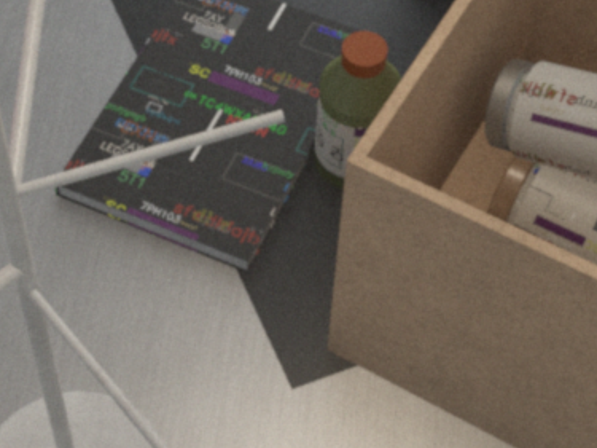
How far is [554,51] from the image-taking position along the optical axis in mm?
1109

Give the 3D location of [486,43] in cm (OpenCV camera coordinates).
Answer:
(12.3, -11.9, 97.9)

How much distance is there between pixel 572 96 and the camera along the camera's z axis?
94.0 centimetres

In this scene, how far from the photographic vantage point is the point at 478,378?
0.920 metres

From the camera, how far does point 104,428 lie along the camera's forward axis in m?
0.945

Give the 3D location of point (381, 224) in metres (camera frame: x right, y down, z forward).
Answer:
(0.047, 0.000, 0.843)

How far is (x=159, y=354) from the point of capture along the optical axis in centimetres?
99.1

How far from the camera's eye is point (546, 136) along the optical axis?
0.947 metres

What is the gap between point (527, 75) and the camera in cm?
95.7

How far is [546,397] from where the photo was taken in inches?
35.22

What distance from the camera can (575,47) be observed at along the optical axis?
1.094m
